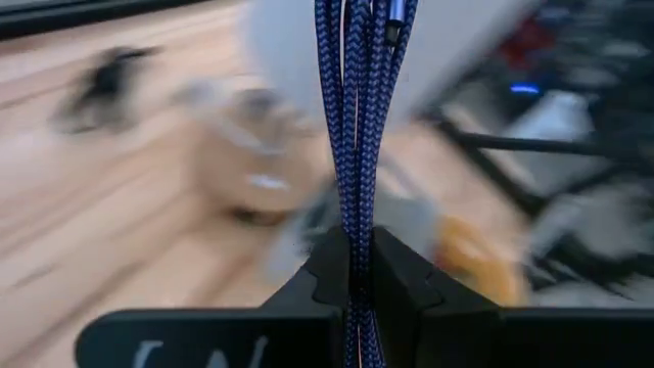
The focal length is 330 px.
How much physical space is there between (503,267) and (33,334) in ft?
1.60

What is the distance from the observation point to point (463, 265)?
46.4 cm

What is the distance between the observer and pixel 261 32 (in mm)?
223

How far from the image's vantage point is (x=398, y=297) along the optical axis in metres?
0.07

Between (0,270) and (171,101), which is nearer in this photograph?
(0,270)

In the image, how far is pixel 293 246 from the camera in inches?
14.43

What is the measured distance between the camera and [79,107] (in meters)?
0.32

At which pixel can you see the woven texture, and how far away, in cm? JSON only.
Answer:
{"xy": [356, 153], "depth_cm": 9.9}

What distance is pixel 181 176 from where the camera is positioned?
346 millimetres

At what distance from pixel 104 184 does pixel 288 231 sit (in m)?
0.18

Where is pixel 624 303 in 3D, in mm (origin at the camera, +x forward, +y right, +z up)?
(816, 736, -289)

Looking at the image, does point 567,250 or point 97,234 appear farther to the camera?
point 567,250

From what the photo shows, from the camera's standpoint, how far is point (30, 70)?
0.31m

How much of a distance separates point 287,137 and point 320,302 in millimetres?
369

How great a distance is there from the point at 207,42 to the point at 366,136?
0.47 metres

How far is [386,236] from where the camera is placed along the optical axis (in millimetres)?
98

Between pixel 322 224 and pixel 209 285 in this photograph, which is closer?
pixel 209 285

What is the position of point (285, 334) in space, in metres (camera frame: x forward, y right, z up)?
(0.035, -0.005, -0.016)
